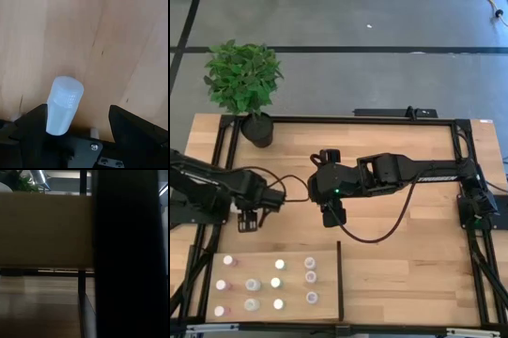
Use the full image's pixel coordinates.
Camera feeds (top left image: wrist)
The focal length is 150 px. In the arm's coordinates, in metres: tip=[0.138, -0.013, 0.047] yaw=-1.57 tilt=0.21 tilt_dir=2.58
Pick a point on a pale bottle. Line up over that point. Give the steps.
Pale bottle: pixel (64, 106)
Spot straight below the gripper: (81, 74)
Offset right in the image: about -0.016 m
Offset up in the image: about -0.024 m
Image right, in the arm's axes = (cos(yaw), sin(yaw)) = (cos(-1.57), sin(-1.57)) = (0.001, -1.000)
Image up, in the arm's axes = (-sin(yaw), cos(yaw)) = (1.000, 0.001)
Move = offset right * image right + offset up * image up = -0.016 * (0.001, -1.000) + (-0.024) * (1.000, 0.001) = (-0.024, 0.016) m
Goal = tip + move = (0.138, -0.013) + (-0.024, 0.016) = (0.114, 0.003) m
Length of the move = sqrt((-0.024)^2 + 0.016^2) = 0.029 m
Lined up to begin with (within 0.02 m)? 0.029 >= 0.02, so no
